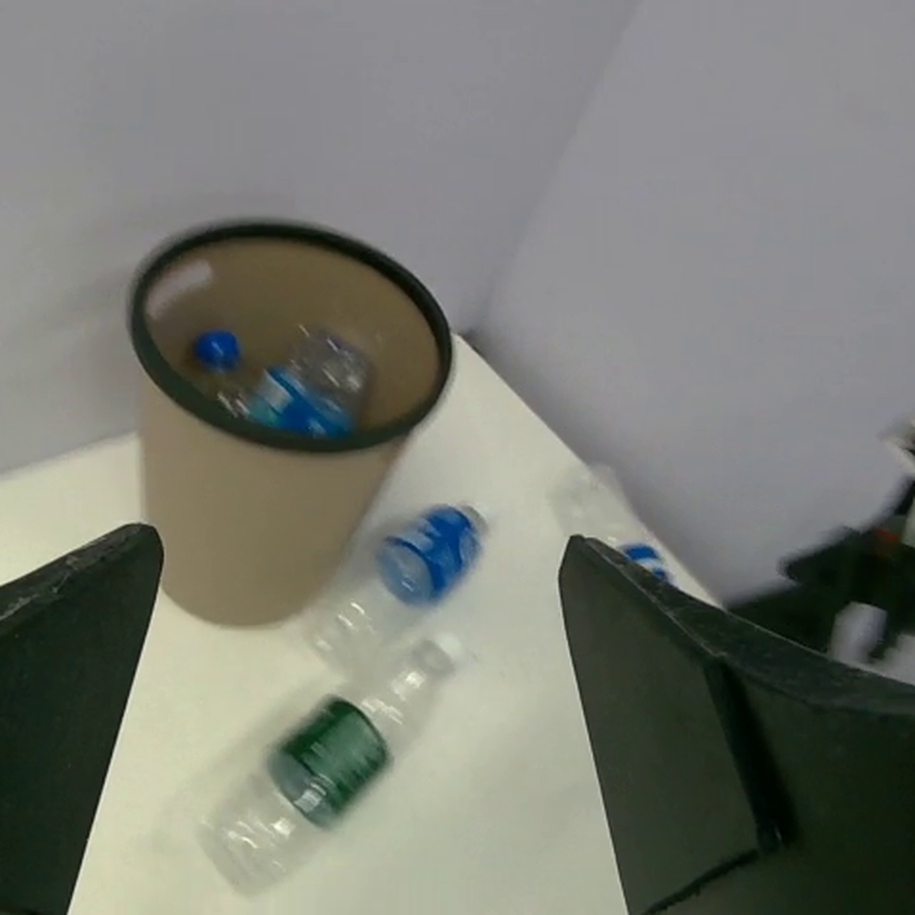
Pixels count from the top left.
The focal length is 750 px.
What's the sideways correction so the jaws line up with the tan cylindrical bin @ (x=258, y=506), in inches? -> 2.8 in to the left
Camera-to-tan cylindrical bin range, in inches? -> 17.5 in
